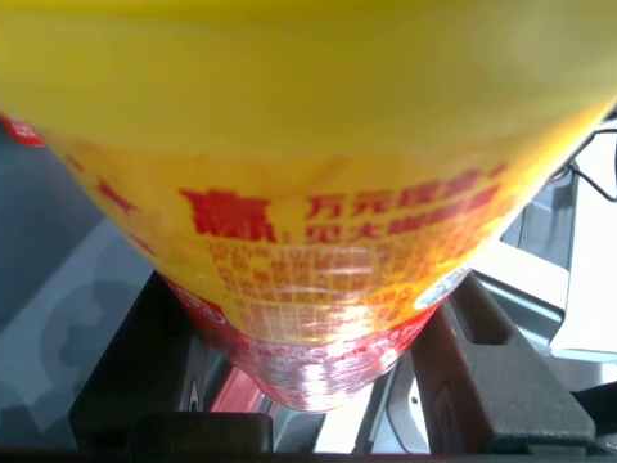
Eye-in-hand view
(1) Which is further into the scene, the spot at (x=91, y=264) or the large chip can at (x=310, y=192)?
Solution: spot at (x=91, y=264)
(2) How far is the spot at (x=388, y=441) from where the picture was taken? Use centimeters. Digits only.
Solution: 37.9
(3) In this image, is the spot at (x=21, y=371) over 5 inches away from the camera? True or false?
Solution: true
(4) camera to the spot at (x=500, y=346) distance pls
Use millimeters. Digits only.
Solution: 81
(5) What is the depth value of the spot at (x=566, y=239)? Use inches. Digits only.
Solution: 20.2
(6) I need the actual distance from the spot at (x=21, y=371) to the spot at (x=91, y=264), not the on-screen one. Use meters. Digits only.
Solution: 0.079
